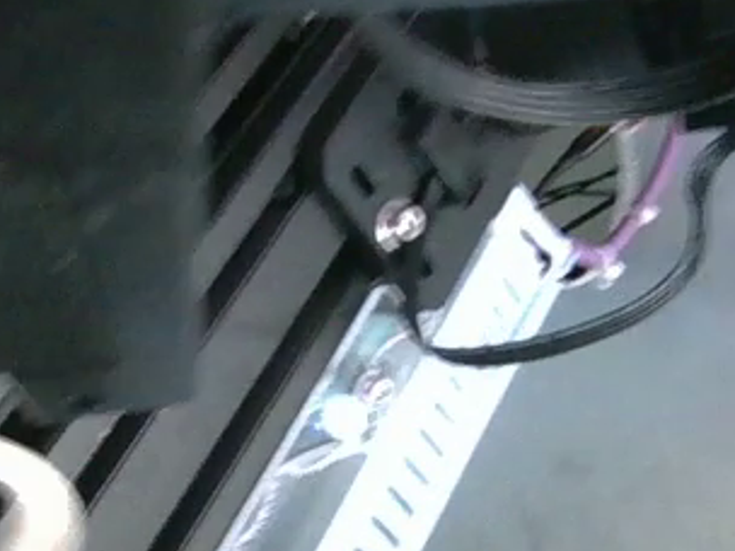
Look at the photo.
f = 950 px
Relative to the camera, the point at (x=656, y=274) sits at a depth of 0.41 m.
Measured in 3D, the distance from the point at (x=649, y=66) to the point at (x=465, y=172) is 0.07 m.
Taking depth into account, the point at (x=288, y=370) and the point at (x=230, y=216) are 0.05 m apart.
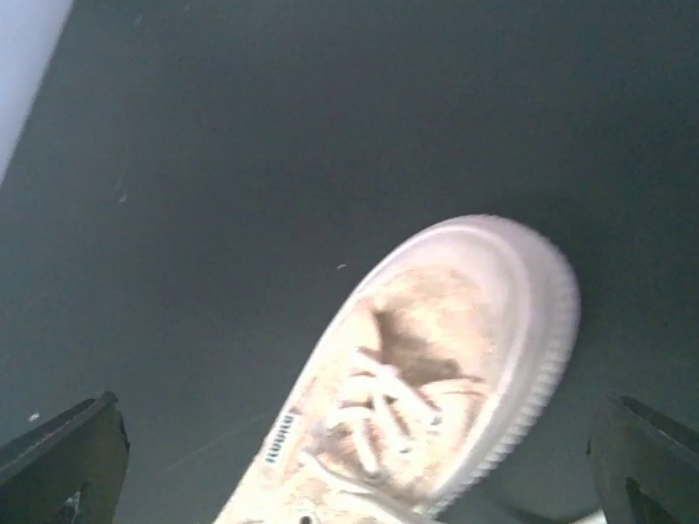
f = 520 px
Relative to the camera, the point at (x=645, y=262) sits at a depth of 0.23 m.
Measured in 3D, the distance from the point at (x=319, y=265) to the point at (x=645, y=262) is 0.18 m.
Taking depth into account, the point at (x=67, y=436) and the point at (x=482, y=83) are 0.28 m apart.
